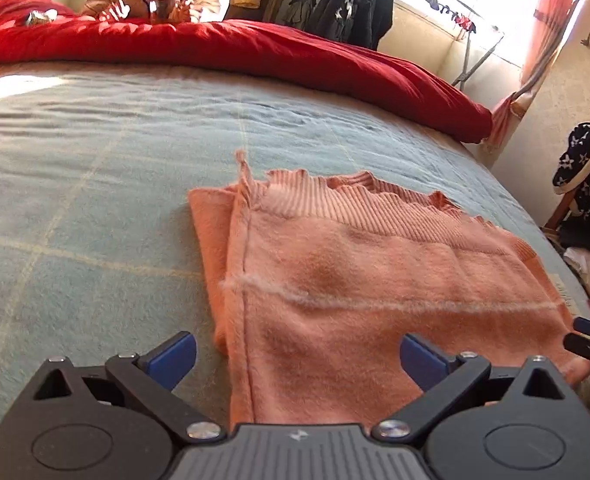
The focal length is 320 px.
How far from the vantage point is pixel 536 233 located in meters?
0.585

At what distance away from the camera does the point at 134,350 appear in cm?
16.0

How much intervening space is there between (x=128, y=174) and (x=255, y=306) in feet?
0.647

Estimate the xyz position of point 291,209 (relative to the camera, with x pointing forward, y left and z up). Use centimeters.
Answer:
(26.8, 0.3, 2.5)

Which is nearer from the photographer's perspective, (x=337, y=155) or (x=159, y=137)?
(x=159, y=137)

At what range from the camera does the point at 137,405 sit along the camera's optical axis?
0.217 ft

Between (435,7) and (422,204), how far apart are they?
2.399 meters

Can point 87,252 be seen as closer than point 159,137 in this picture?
Yes

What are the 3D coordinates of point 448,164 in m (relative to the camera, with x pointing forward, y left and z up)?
(0.658, -0.345, 0.174)

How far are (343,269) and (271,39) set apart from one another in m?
0.651

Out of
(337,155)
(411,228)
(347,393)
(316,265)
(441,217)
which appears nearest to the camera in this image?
(347,393)

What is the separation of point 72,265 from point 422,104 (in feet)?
2.944

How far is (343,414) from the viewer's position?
0.540 feet

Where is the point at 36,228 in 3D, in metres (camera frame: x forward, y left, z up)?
(0.192, 0.200, 0.012)

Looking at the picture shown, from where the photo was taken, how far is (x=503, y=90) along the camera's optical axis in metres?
1.714

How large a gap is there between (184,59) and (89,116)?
0.337 metres

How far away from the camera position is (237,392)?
13.8 cm

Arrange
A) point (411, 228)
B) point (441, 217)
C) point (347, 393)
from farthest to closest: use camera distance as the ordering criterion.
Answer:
point (441, 217)
point (411, 228)
point (347, 393)

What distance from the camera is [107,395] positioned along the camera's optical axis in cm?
7.7

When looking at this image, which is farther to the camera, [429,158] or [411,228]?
[429,158]

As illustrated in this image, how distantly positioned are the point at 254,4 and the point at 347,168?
60.56 inches

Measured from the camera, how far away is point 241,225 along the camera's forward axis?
225 mm

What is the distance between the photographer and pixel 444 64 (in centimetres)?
232.0
